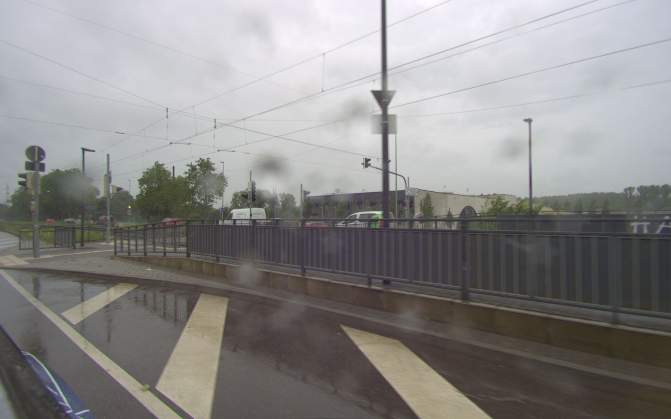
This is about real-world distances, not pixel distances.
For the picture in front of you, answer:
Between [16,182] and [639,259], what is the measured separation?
16730 mm

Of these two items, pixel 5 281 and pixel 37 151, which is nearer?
pixel 5 281

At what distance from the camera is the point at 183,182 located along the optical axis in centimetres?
6870

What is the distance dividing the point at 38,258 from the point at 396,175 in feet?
84.3

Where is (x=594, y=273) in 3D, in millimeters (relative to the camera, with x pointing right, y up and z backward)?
(2522, -609, -3328)

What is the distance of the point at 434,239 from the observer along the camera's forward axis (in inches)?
555

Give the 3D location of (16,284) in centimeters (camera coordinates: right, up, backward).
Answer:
(-698, -166, -777)

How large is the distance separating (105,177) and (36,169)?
5.55m

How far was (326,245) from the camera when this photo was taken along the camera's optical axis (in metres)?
5.68

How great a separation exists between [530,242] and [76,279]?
44.2 ft

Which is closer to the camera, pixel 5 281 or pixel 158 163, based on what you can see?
pixel 5 281

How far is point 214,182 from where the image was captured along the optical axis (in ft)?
193

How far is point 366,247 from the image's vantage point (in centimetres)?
518

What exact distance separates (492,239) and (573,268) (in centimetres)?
979

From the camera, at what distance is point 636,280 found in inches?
125

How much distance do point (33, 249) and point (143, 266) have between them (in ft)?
33.0

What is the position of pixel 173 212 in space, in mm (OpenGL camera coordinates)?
(-31546, -735, -70090)

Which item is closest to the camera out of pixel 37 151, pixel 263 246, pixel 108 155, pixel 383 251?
pixel 383 251

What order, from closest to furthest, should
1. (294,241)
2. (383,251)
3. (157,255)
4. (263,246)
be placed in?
(383,251) → (294,241) → (263,246) → (157,255)

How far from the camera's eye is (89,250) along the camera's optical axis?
15.1 metres

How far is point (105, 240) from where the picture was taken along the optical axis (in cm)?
1974

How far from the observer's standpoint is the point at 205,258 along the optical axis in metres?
8.53

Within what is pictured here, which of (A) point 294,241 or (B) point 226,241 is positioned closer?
(A) point 294,241
